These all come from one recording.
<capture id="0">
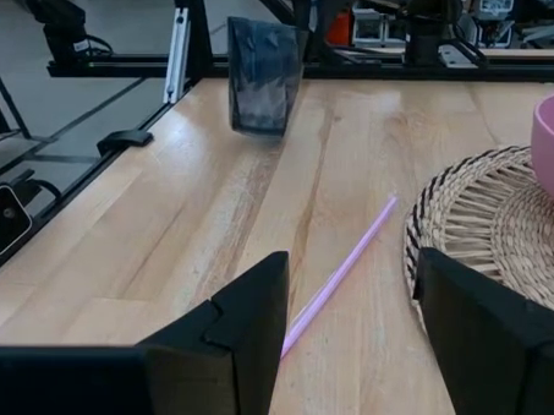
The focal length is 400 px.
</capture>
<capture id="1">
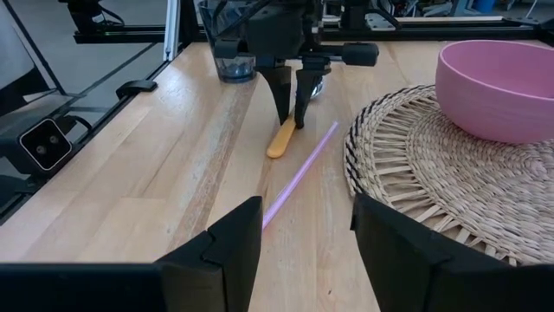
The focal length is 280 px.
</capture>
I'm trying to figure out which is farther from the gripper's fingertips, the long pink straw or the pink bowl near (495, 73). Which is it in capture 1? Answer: The pink bowl.
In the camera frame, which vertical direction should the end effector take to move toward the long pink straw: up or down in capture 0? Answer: Down.
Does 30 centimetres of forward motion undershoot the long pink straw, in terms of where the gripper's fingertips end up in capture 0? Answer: No.
